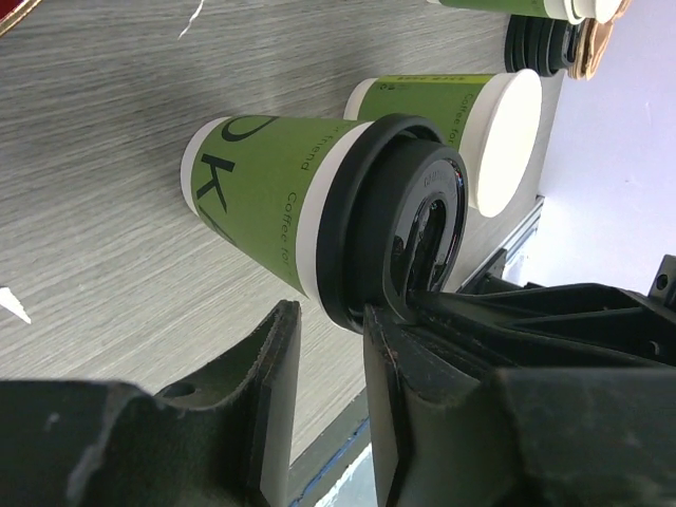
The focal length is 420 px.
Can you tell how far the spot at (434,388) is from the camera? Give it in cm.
7.1
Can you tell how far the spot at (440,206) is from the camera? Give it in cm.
16.1
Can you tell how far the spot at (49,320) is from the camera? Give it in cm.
18.2
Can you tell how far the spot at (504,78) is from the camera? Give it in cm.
22.5
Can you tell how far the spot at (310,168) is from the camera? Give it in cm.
14.8
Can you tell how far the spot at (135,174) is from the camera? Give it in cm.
19.1
